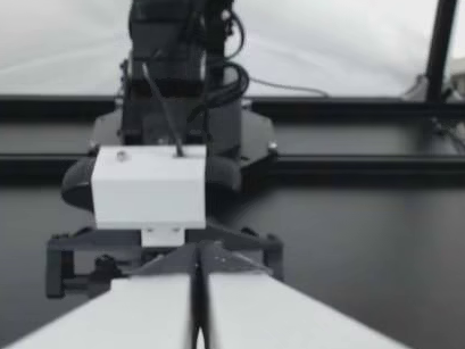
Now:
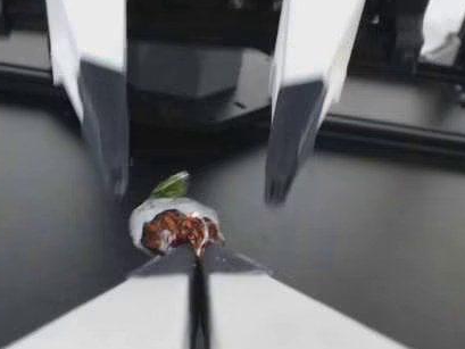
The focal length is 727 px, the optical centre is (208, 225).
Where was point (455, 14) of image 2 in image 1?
[419, 59]
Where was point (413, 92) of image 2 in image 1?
[396, 129]
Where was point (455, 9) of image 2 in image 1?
[418, 56]
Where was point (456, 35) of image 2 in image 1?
[424, 76]
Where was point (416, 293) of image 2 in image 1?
[408, 282]
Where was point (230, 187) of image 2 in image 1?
[248, 223]
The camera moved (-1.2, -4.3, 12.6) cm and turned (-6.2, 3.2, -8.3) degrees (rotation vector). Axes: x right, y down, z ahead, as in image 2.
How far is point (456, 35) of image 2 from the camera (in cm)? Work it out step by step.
In image 1: (424, 76)
Lens distortion: small
Without the rotation = (424, 76) rotated by (6.2, -3.2, 8.3) degrees = (411, 26)
Disparity in x = 411 − 456 = -45 px
Pixels from centre = 411 − 208 = 203 px
Depth = (focal length × move right − pixels from centre × move ahead) / disparity = (727 × (-1.2) − 203 × 12.6) / (-45) = (-872.4 − 2557.8) / (-45) = -3430.2 / (-45) = 76.2 cm
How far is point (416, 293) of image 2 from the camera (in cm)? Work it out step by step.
In image 1: (408, 282)
Lens distortion: small
Without the rotation = (408, 282) rotated by (6.2, -3.2, 8.3) degrees = (360, 228)
Disparity in y = 228 − 293 = -65 px
Pixels from centre = 228 − 225 = 3 px
Depth = (focal length × move down − pixels from centre × move ahead) / disparity = (727 × (-4.3) − 3 × 12.6) / (-65) = (-3126.1 − 37.8) / (-65) = -3163.9 / (-65) = 48.7 cm
